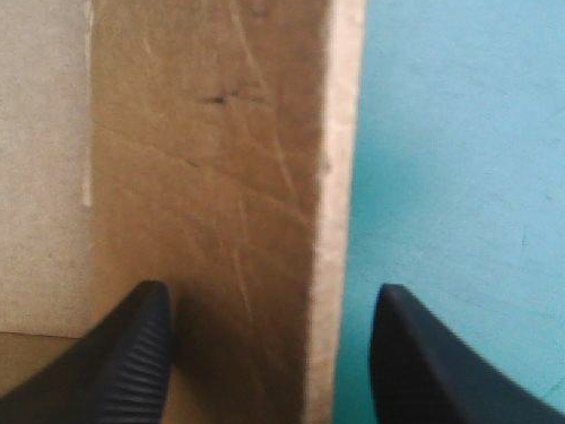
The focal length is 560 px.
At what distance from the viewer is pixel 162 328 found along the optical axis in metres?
0.110

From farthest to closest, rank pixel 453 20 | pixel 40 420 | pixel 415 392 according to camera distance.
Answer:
pixel 453 20, pixel 415 392, pixel 40 420

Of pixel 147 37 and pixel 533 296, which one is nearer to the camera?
pixel 147 37

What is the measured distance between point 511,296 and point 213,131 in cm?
13.1

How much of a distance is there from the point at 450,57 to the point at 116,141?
10.2 centimetres

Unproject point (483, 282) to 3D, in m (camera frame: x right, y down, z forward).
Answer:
(0.066, 0.023, 0.190)

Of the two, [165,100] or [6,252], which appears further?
[6,252]

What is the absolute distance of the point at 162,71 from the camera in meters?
0.121

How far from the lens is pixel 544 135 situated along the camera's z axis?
175 millimetres

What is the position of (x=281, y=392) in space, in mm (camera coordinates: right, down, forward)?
(0, 30, 94)

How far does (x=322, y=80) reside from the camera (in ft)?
0.252

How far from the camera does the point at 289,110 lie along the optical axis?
8.4 centimetres

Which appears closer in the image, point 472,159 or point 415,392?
point 415,392

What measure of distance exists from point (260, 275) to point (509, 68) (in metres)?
0.117

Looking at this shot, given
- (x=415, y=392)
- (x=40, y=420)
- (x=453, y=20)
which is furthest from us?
(x=453, y=20)

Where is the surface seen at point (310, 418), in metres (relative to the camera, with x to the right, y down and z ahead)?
(0.004, 0.032, 0.090)

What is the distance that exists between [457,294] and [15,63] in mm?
160

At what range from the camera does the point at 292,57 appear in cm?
8.2

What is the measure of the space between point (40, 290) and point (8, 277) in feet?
0.037

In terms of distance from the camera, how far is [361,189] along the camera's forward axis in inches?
7.20

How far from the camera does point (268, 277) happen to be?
94 millimetres

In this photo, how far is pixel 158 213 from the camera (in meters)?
0.131

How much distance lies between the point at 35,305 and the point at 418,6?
0.160m
